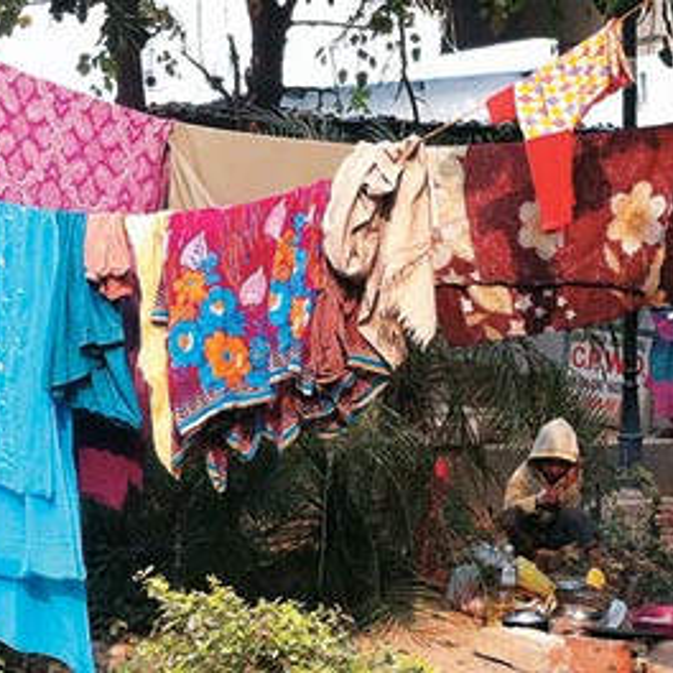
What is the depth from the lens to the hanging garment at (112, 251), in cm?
571.1
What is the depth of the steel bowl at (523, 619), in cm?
711.1
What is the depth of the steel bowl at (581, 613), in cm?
714.1
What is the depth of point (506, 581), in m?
7.348
